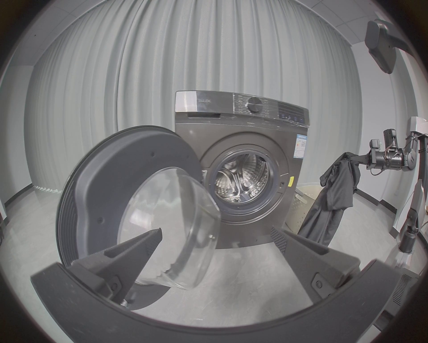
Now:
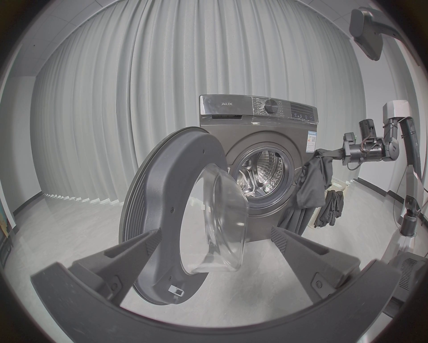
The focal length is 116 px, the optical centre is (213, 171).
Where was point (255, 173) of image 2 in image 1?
[240, 177]
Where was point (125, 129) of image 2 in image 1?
[111, 125]
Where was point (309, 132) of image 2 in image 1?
[299, 136]
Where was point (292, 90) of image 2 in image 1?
[286, 92]
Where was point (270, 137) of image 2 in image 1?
[253, 139]
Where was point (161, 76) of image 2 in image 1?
[150, 72]
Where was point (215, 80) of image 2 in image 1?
[204, 77]
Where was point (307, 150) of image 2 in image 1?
[295, 155]
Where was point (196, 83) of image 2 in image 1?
[184, 80]
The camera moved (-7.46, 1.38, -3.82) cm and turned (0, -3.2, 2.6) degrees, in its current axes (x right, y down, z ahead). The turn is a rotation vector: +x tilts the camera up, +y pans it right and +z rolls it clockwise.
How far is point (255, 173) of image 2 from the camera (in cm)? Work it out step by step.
Match in image 1: (240, 177)
Lens distortion: small
Without the rotation = (240, 177) rotated by (0, 3.2, -2.6) degrees = (247, 176)
Shift in x = 247 - 255 = -8 px, too small to triangulate
Estimated depth ≈ 83.9 cm
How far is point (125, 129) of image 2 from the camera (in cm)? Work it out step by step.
Match in image 1: (111, 125)
Lens distortion: too large to triangulate
Estimated depth ≈ 85.0 cm
